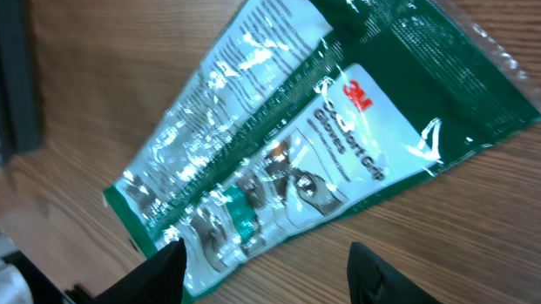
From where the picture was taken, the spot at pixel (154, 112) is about 24.3 centimeters away.
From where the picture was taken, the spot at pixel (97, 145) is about 30.6 centimeters away.
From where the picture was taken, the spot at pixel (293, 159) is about 16.8 centimeters away.
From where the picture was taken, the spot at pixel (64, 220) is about 40.4 centimeters away.
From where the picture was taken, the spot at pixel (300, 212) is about 17.3 centimeters away.
